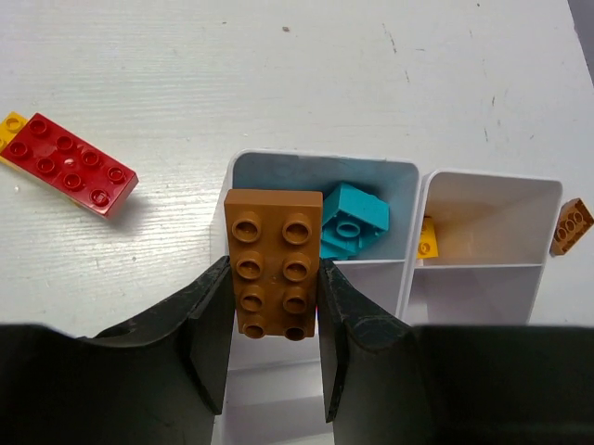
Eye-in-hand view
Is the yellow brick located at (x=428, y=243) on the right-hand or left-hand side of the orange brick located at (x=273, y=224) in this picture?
Right.
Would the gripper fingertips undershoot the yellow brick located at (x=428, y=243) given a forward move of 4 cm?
Yes.
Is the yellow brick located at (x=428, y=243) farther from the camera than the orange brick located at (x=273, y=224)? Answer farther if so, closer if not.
Farther.
